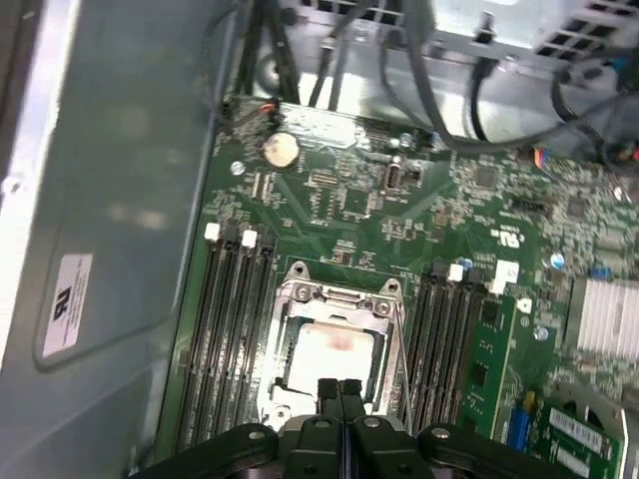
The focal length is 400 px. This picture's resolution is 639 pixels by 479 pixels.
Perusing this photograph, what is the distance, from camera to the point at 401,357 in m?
0.23

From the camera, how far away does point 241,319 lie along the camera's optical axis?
0.743 feet

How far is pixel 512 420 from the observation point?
230mm

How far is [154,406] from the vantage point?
0.734 ft

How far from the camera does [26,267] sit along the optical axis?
8.4 cm

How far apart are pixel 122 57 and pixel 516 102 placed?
0.23 metres

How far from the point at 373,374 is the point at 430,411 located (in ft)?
0.13

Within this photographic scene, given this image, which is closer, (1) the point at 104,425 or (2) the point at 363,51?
(1) the point at 104,425

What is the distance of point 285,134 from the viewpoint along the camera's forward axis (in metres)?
0.23

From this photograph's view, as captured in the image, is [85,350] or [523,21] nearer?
[85,350]

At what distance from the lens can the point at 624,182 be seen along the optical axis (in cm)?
23.9

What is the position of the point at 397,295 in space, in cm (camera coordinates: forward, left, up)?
(23.1, -4.7, -3.0)

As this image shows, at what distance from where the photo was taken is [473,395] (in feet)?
0.71

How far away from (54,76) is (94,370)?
10.7 cm

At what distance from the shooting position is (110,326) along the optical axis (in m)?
0.15

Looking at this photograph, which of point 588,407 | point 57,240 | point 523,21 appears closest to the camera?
point 57,240

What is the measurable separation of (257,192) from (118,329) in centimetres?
10.8

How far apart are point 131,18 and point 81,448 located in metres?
0.15

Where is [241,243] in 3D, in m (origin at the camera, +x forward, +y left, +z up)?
(0.223, 0.043, 0.000)

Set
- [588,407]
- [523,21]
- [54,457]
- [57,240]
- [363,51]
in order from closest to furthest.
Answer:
[57,240] → [54,457] → [523,21] → [588,407] → [363,51]

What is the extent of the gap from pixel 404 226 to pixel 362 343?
73 mm

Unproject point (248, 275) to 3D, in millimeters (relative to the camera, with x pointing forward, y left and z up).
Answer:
(228, 40, -18)

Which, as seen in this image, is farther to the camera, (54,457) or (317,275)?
(317,275)
